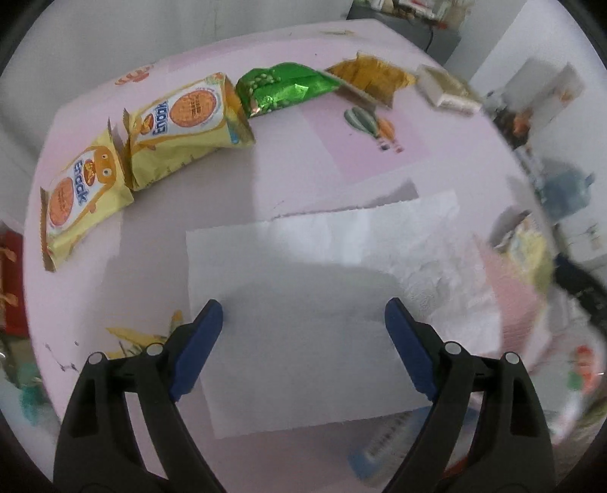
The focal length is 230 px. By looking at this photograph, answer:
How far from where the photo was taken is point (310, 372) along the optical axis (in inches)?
4.52

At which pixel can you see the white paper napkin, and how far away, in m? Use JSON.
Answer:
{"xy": [303, 303], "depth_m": 0.125}

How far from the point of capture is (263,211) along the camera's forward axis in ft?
0.450

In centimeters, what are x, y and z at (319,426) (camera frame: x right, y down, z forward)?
(0.9, 10.8, 10.5)

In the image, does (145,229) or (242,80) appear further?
(242,80)

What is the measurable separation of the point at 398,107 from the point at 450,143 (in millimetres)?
62

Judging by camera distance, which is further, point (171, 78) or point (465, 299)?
point (171, 78)

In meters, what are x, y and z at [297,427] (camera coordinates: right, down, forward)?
(-0.004, 0.108, 0.104)

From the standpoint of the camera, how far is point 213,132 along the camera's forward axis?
4.95 inches

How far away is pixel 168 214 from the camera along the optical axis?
12.9cm

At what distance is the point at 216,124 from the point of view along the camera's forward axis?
12.6 centimetres

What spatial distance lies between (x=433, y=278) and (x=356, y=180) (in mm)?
84

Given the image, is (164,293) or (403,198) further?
(403,198)

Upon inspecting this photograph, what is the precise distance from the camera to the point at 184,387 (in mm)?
60

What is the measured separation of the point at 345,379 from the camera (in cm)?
11.5

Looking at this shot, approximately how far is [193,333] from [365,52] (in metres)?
0.332

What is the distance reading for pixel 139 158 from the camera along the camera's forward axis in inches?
4.43

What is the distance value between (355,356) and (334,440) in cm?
5.9
